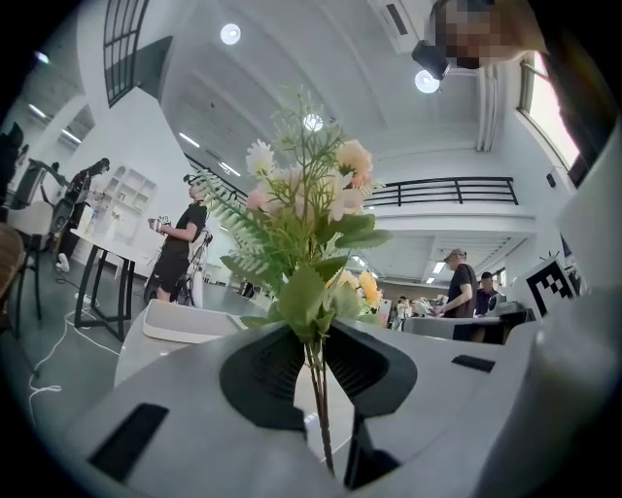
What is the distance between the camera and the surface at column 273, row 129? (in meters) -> Approximately 4.45 metres
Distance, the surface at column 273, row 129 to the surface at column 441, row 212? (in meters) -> Approximately 5.76 metres
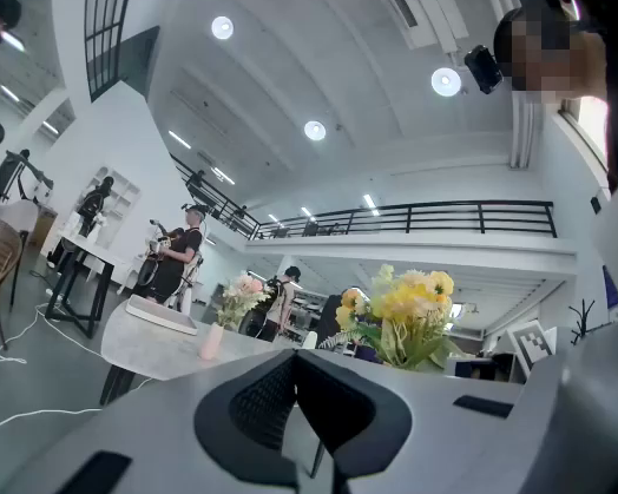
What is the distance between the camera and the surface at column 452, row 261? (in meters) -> Approximately 2.30 metres
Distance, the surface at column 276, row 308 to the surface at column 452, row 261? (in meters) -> Approximately 2.61 metres
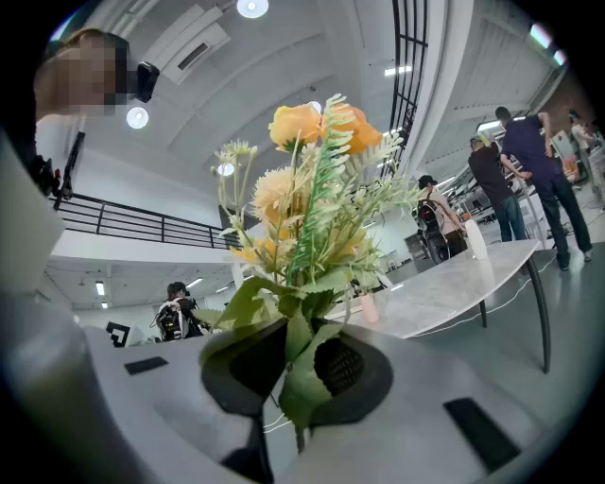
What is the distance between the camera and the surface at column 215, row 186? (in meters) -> Approximately 4.90 metres
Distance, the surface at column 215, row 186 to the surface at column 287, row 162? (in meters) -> Approximately 3.19 metres
